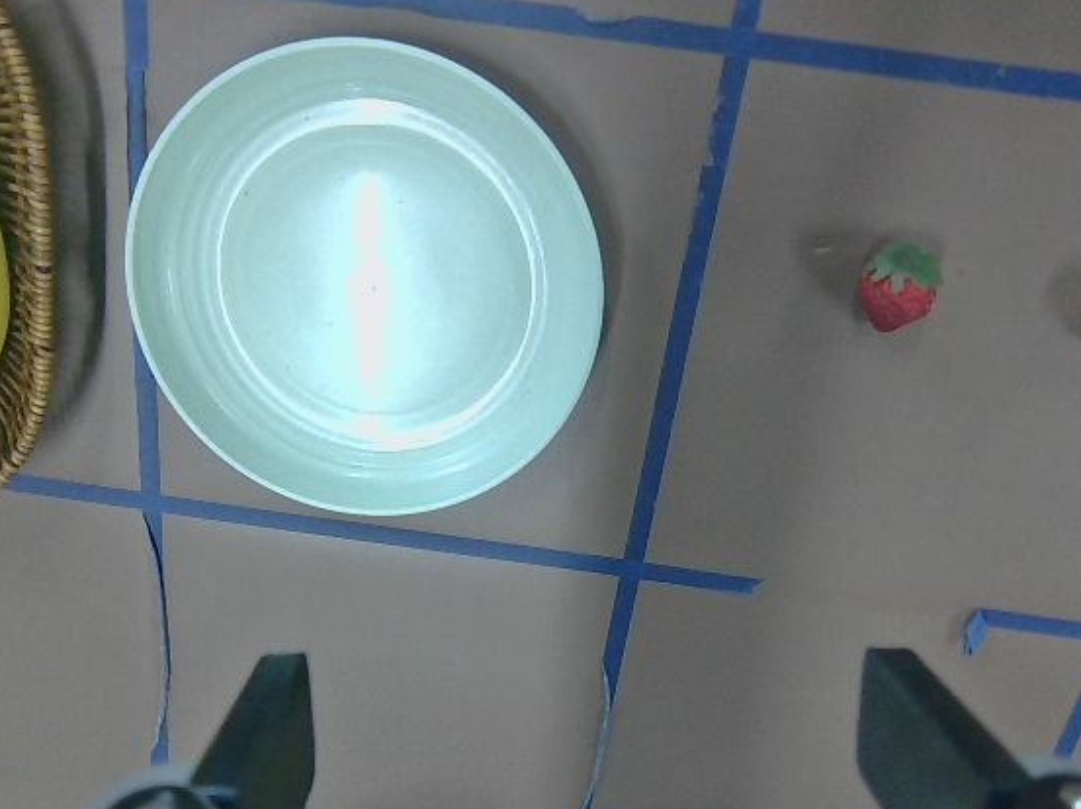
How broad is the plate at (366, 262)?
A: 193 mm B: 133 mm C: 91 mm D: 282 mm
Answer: A: 193 mm
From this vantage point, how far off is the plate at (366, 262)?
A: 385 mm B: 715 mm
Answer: A: 385 mm
